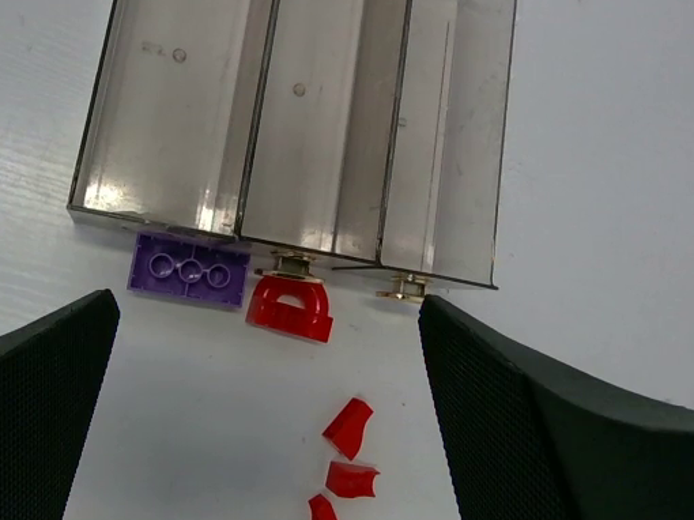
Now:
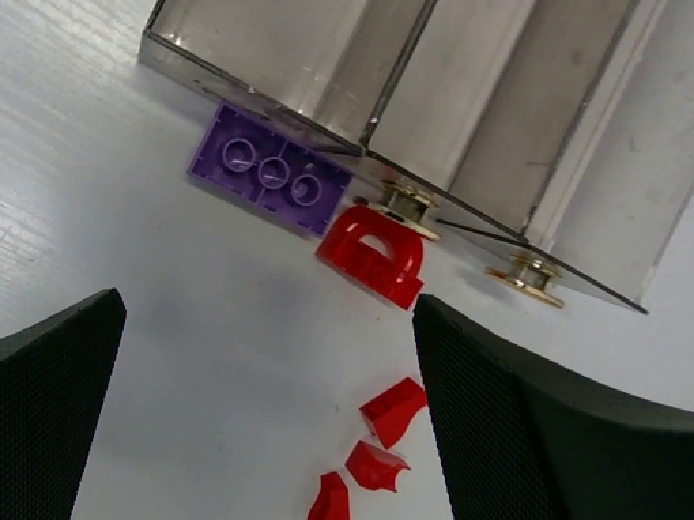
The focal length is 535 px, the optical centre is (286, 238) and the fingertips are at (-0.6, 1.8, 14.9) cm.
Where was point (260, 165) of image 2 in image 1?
[179, 268]
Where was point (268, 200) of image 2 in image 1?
[193, 291]
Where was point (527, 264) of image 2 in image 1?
[403, 280]
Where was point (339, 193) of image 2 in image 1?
[244, 271]
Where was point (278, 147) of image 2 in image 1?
[190, 252]
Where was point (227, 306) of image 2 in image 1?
[188, 380]
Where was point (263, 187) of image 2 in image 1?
[186, 283]
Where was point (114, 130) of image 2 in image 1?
[69, 274]
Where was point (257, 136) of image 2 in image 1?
[173, 248]
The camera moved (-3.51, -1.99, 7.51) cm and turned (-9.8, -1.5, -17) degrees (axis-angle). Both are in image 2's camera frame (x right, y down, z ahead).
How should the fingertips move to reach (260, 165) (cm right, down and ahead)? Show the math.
Same point in image 1: (179, 268)
Lens distortion: small
Corrected for the turn = (179, 268) rotated by (9.8, 1.5, 17) degrees = (202, 147)
Shift in x = 202 - 260 = -58 px
Pixels from centre = 202 - 286 = -84 px
Depth = (focal length * move right - pixels from centre * move ahead) / shift = (535 * (-3.51) - (-84) * 7.51) / (-58) = (-1877.85 - (-630.84)) / (-58) = -1247.01 / (-58) = 21.5 cm
Right of the camera = (x - centre x) * depth / focal length = (260 - 286) * 21.5 / 535 = -1.0 cm
Down from the camera = (y - centre y) * depth / focal length = (165 - 238) * 21.5 / 535 = -2.9 cm
From the fingertips = (right, down, depth) - fingertips = (-1.0, -2.9, 21.5) - (-0.6, 1.8, 14.9) = (-0.4, -4.7, 6.6) cm
Between the fingers? no
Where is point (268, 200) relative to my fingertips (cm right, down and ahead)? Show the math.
Same point in image 1: (193, 291)
Lens distortion: small
Corrected for the turn = (193, 291) rotated by (9.8, 1.5, 17) degrees = (209, 173)
Shift in x = 209 - 268 = -59 px
Pixels from centre = 209 - 286 = -77 px
Depth = (focal length * move right - pixels from centre * move ahead) / shift = (535 * (-3.51) - (-77) * 7.51) / (-59) = (-1877.85 - (-578.27)) / (-59) = -1299.58 / (-59) = 22.0 cm
Right of the camera = (x - centre x) * depth / focal length = (268 - 286) * 22.0 / 535 = -0.7 cm
Down from the camera = (y - centre y) * depth / focal length = (200 - 238) * 22.0 / 535 = -1.6 cm
From the fingertips = (right, down, depth) - fingertips = (-0.7, -1.6, 22.0) - (-0.6, 1.8, 14.9) = (-0.1, -3.4, 7.1) cm
Between the fingers? no
